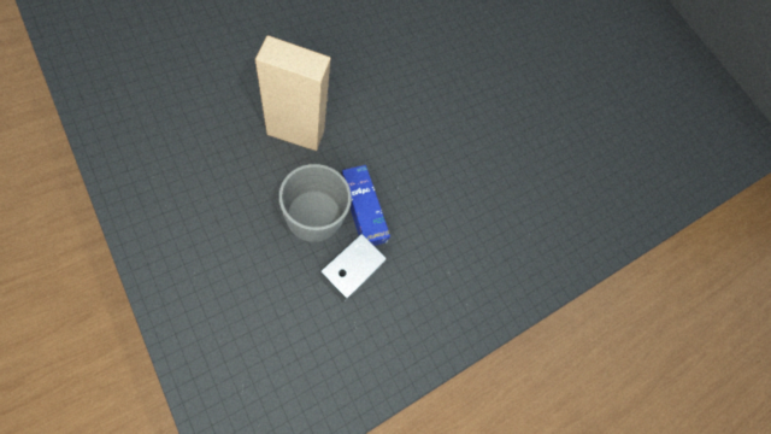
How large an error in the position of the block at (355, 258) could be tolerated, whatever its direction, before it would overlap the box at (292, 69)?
~0.187m
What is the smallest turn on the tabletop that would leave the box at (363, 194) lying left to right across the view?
~71°
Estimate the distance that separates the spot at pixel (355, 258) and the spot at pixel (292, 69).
~0.286m
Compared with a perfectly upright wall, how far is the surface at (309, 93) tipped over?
~0°
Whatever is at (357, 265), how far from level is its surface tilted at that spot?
~0°
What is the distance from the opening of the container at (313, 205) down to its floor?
~0.083m
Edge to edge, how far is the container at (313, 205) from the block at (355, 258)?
~0.034m
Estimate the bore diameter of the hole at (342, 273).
~0.014m
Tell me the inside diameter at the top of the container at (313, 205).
~0.099m
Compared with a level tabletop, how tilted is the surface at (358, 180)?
~0°
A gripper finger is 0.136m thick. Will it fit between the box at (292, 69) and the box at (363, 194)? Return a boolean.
false
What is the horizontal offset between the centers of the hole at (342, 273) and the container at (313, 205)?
~0.119m
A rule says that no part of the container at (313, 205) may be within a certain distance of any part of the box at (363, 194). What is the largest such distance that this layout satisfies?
~0.012m
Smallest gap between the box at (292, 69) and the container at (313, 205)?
~0.070m
